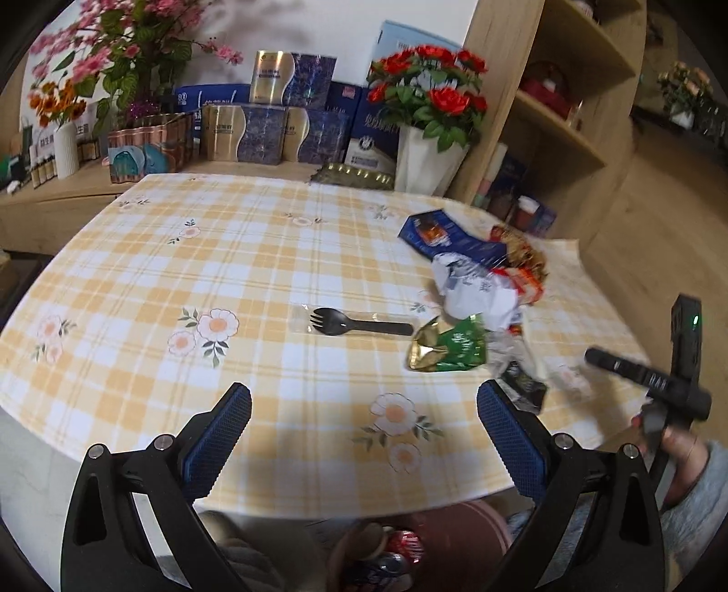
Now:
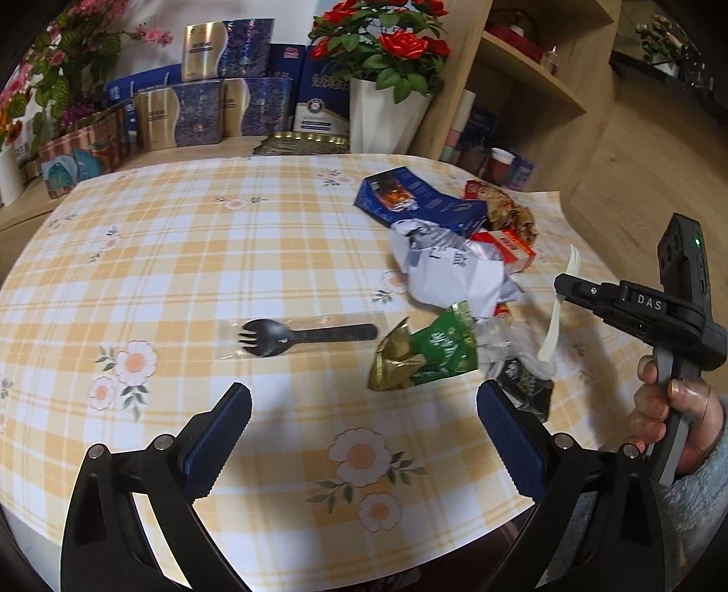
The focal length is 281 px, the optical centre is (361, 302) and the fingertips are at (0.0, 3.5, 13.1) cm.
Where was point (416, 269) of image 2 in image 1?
[452, 292]
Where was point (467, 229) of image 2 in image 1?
[488, 264]
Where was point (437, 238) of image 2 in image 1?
[469, 269]
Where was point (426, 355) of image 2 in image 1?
[448, 347]
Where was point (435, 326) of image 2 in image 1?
[457, 329]
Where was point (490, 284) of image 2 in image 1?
[505, 307]
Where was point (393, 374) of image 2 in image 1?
[424, 357]
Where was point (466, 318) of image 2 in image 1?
[479, 326]
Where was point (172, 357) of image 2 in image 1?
[252, 325]
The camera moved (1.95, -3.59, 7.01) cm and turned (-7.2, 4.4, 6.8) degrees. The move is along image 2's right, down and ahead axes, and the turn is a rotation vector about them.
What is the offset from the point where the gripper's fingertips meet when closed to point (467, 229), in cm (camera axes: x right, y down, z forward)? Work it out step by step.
Same point in image 1: (488, 264)
Lens distortion: small
Without the rotation = (488, 264) rotated by (7.2, -4.4, -6.8) degrees = (459, 215)
Disparity in y = 215 - 229 = -14 px
Pixels from centre = 215 - 302 = -87 px
Depth = (focal length × move down - pixels from centre × move ahead) / disparity = (281 × (-3.59) - (-87) × 7.01) / (-14) = (-1008.79 - (-609.87)) / (-14) = -398.92 / (-14) = 28.5 cm
Right of the camera ≈ 11.7 cm
Down from the camera ≈ -8.1 cm
Offset = (right, down, depth) - fingertips = (11.7, -8.1, 28.5) - (0.0, 3.5, 13.1) = (11.7, -11.6, 15.4) cm
Between the fingers? no
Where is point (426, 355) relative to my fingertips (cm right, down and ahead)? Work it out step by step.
Same point in image 1: (448, 347)
Lens distortion: small
Without the rotation = (448, 347) rotated by (7.2, -4.4, -6.8) degrees = (427, 302)
Disparity in y = 302 - 355 = -53 px
Pixels from centre = 302 - 302 = 0 px
Depth = (focal length × move down - pixels from centre × move ahead) / disparity = (281 × (-3.59) - 0 × 7.01) / (-53) = (-1008.79 - 0) / (-53) = -1008.79 / (-53) = 19.0 cm
Right of the camera = (x - centre x) × depth / focal length = (426 - 361) × 19.0 / 281 = 4.4 cm
Down from the camera = (y - centre y) × depth / focal length = (355 - 302) × 19.0 / 281 = 3.6 cm
Offset = (right, down, depth) - fingertips = (4.4, 3.6, 19.0) - (0.0, 3.5, 13.1) = (4.4, 0.1, 5.9) cm
Between the fingers? no
